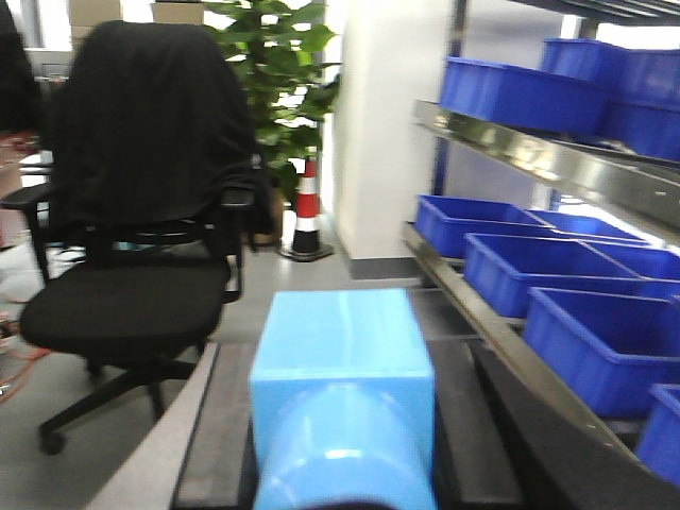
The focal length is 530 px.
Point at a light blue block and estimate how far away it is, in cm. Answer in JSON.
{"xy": [342, 352], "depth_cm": 9.1}
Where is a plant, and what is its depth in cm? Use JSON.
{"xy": [277, 64], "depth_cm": 241.4}
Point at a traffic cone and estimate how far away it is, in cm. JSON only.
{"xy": [306, 207], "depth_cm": 267.4}
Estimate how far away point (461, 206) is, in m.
2.21
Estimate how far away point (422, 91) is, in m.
2.20
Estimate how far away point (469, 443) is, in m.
0.08
